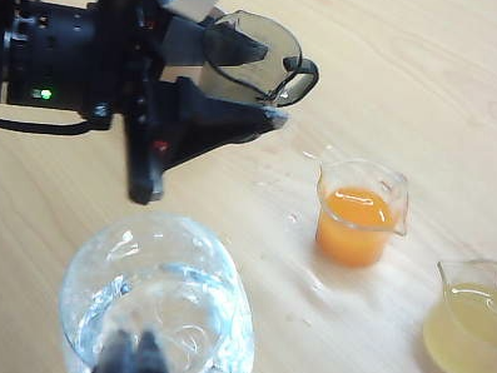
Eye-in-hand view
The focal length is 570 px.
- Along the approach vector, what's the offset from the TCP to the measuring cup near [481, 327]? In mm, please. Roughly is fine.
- ~178 mm
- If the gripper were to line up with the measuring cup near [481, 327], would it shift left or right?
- Right
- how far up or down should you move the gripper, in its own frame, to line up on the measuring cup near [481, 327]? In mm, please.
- 215 mm down
